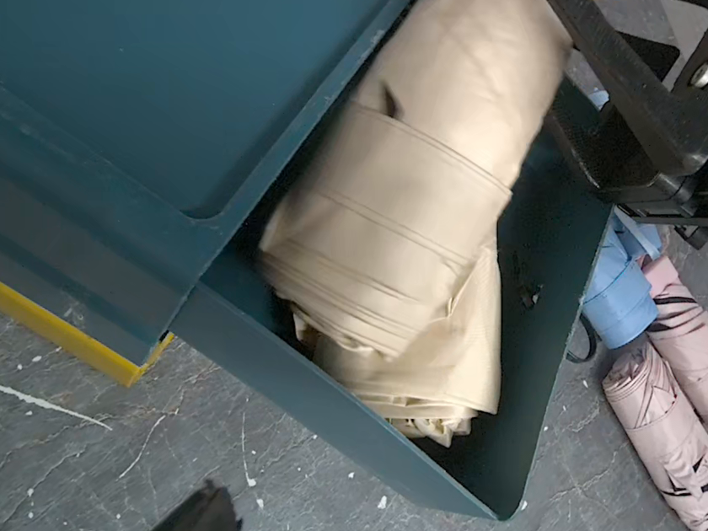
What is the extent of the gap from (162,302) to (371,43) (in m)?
0.101

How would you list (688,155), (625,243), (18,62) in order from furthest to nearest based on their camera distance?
(625,243), (18,62), (688,155)

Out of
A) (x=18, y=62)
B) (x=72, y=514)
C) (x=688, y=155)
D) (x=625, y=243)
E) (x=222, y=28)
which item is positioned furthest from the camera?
(x=625, y=243)

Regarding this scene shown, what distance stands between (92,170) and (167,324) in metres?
0.055

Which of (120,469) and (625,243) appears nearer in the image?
(120,469)

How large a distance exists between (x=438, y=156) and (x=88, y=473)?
0.861 feet

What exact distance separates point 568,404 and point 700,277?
25.0cm

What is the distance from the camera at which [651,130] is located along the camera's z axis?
0.481 ft

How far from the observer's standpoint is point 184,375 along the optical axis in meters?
0.371

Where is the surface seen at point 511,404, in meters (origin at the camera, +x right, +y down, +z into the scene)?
(0.062, 0.050, 0.218)

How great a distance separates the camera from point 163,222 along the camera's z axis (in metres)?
0.161

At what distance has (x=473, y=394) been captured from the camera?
8.17 inches

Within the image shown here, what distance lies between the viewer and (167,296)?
0.172m

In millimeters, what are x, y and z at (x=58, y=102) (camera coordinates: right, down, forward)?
(-72, -40, 162)

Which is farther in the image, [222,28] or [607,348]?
[607,348]

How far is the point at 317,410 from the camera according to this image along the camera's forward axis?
20.7 cm

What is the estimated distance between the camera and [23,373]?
13.65 inches

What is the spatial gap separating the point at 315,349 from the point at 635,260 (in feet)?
1.291

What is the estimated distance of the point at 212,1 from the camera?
18.3cm

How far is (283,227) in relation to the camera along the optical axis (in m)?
0.201

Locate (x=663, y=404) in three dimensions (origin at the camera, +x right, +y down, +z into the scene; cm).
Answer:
(25.9, 11.1, 44.2)

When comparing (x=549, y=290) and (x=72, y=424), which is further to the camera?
(x=72, y=424)
